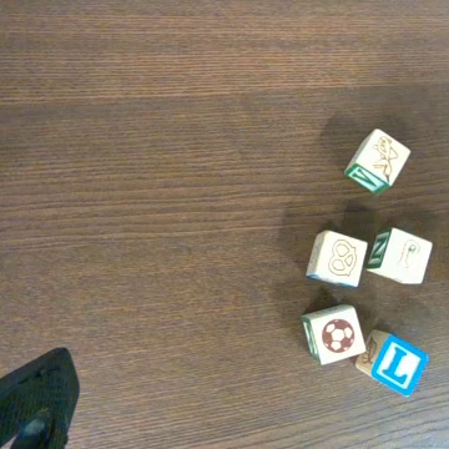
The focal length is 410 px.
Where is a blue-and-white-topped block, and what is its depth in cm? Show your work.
Position in the image: (392, 361)
Opposite edges: (381, 382), (403, 340)
Apparent size = sqrt((403 - 381)**2 + (382 - 340)**2) = 47 px
True size ~ 3.0 cm
Depth = focal length * true size / apparent size = 410 * 3.0 / 47 = 26.2 cm
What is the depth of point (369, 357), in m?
0.267
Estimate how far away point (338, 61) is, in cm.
32.2
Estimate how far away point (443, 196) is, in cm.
31.6
